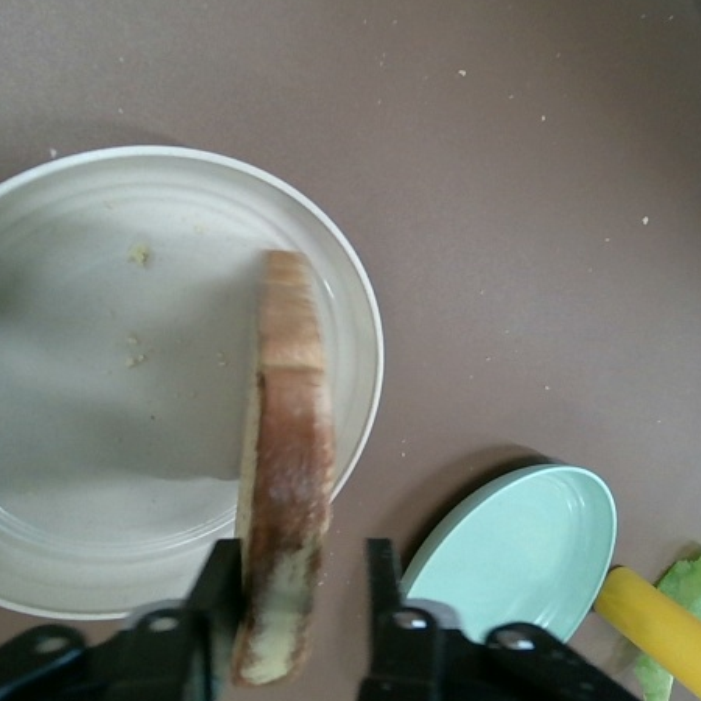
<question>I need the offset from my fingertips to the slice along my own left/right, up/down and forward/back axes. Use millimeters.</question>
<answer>3 mm to the left, 34 mm up, 22 mm back.</answer>
